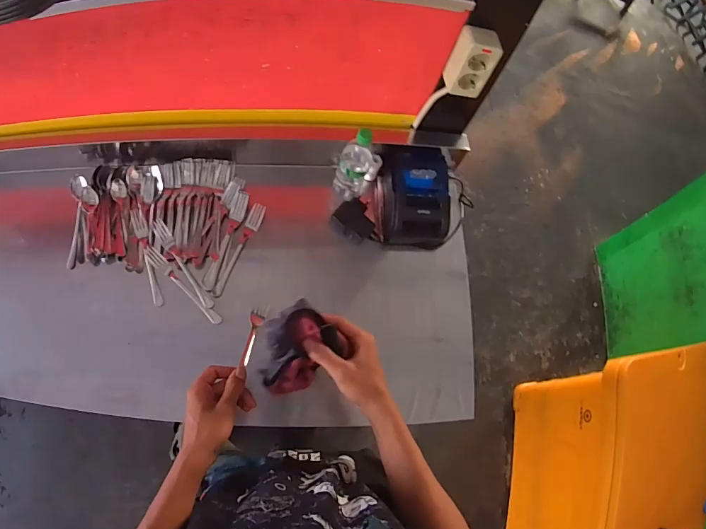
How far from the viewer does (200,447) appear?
434mm

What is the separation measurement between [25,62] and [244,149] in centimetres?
46.0

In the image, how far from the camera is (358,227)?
2.547 ft

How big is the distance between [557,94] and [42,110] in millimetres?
2513

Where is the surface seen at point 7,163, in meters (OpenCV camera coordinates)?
(-0.722, -0.221, 0.691)

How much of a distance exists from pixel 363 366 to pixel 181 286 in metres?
0.360

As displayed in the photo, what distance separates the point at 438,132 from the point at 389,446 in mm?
556

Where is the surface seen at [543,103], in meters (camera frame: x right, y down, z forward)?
(1.108, -0.855, 2.143)

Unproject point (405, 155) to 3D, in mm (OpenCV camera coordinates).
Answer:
(98, -191, 759)

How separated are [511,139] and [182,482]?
2056 millimetres

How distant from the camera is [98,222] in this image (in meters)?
0.679

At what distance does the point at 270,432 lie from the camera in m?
1.375

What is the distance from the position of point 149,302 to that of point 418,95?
58.1cm

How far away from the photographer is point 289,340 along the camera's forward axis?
1.678 ft

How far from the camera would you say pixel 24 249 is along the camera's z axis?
0.651 meters

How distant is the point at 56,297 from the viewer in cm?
64.6

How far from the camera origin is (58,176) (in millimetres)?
711

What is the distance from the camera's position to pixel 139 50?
20.30 inches
